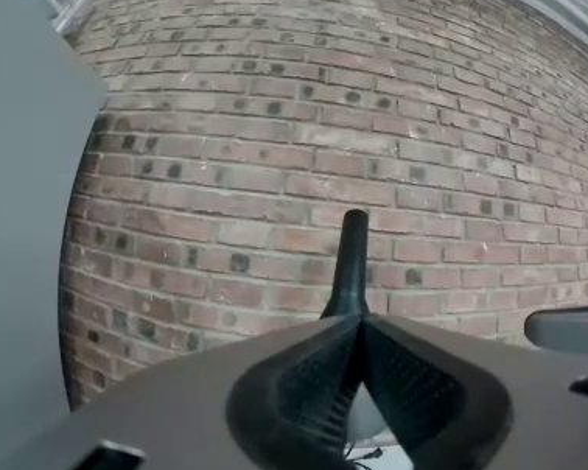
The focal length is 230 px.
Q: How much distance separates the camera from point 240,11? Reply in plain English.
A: 0.54 m.
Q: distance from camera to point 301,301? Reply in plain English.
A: 0.47 m or so.
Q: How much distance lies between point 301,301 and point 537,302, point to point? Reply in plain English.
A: They're about 0.63 m apart.
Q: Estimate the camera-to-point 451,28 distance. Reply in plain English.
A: Somewhere near 0.49 m.
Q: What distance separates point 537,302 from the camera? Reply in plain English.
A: The depth is 0.41 m.
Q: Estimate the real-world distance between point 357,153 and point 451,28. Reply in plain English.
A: Straight line: 0.63 m.
